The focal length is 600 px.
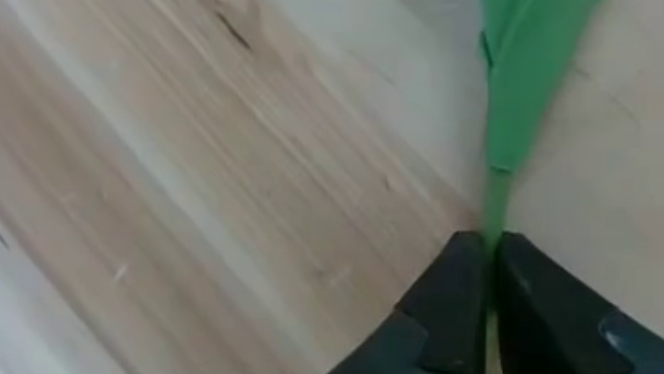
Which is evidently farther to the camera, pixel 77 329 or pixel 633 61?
pixel 77 329

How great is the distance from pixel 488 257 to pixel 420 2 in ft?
0.161

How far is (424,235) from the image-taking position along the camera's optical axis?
4.35 inches

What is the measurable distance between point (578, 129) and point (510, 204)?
0.018 m

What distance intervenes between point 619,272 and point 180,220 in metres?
0.086

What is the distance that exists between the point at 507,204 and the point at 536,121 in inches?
0.63

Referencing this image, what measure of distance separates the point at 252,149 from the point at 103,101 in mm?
35

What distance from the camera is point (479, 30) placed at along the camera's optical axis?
0.106 metres

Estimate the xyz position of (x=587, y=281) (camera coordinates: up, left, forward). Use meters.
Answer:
(-0.017, -0.045, 0.101)

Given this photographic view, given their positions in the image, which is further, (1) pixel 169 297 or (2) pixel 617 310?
(1) pixel 169 297

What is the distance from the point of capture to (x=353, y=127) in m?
0.115

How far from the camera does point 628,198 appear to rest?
98 millimetres

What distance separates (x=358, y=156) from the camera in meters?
0.114

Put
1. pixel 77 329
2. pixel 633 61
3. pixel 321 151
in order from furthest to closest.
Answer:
pixel 77 329 > pixel 321 151 > pixel 633 61

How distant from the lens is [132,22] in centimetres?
13.1

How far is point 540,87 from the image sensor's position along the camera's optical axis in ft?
0.321

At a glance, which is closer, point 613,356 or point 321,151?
point 613,356

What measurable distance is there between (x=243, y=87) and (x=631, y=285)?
0.083 metres

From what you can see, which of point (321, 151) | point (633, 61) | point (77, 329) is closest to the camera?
point (633, 61)

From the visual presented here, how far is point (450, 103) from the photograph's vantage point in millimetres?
108

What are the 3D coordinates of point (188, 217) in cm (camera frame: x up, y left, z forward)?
(-0.6, 2.8, 12.7)

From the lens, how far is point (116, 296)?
5.26 inches

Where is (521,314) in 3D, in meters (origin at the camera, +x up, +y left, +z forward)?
(-0.017, -0.026, 0.079)
